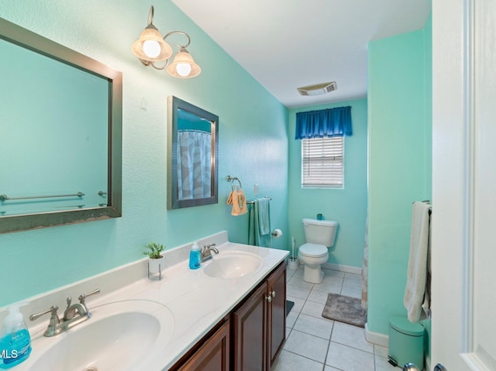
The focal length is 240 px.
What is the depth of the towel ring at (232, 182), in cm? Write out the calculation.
Edges: (226, 179), (241, 183)
Physical size ≈ 14.5 cm
Size in pixels = √((241 - 226)² + (183 - 179)²) = 16 px
Depth = focal length × physical size / size in pixels = 240 × 14.5 / 16 = 217.5 cm
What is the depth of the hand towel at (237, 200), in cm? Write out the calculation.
Edges: (236, 189), (236, 216)
Physical size ≈ 22.8 cm
Size in pixels = 216 - 189 = 27 px
Depth = focal length × physical size / size in pixels = 240 × 22.8 / 27 = 202.7 cm
